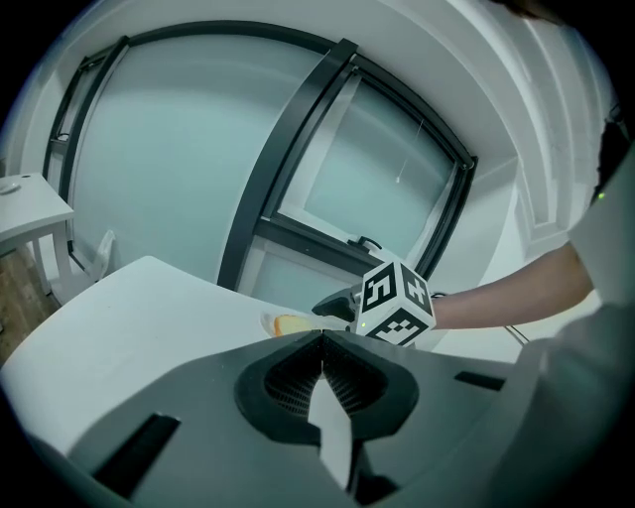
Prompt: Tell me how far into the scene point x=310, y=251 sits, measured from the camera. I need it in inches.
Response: I'd say 23.3 inches.

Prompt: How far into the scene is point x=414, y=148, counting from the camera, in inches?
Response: Roughly 22.3 inches.

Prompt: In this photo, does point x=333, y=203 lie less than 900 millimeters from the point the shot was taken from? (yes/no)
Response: Yes

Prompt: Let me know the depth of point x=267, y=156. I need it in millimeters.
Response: I'd say 419 millimeters.

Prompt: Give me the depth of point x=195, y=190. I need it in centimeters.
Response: 49.0 centimeters or so.

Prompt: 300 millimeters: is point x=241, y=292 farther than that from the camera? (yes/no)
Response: Yes

